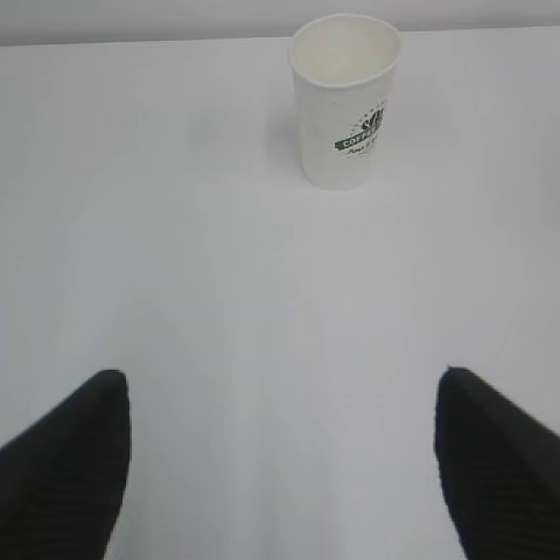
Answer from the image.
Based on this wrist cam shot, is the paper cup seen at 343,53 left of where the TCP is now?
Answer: no
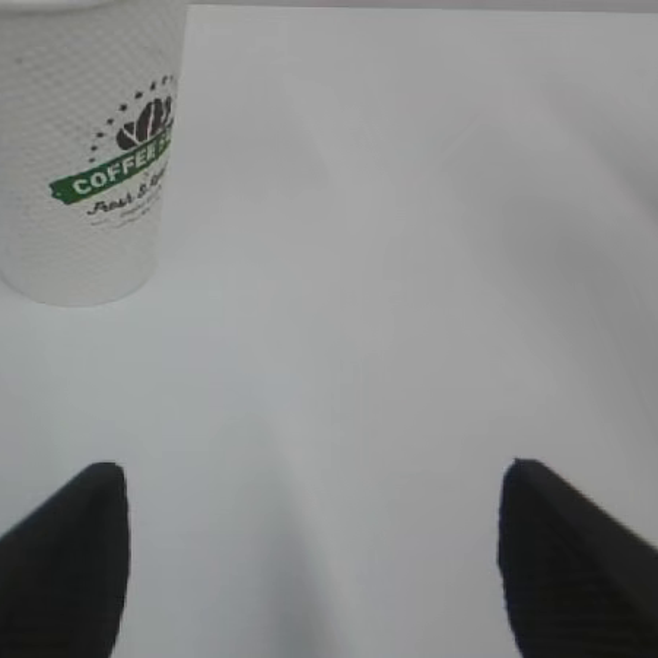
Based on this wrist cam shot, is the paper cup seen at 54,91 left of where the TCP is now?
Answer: yes
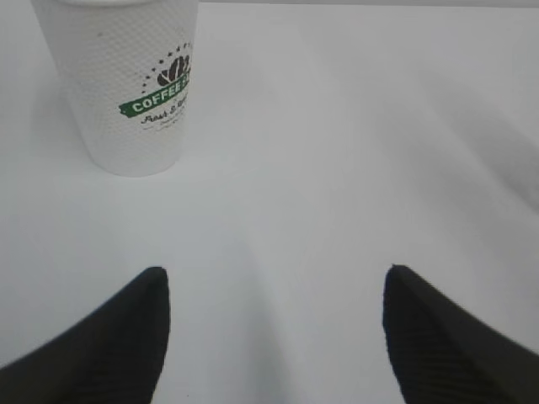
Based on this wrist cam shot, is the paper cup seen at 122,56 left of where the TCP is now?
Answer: yes
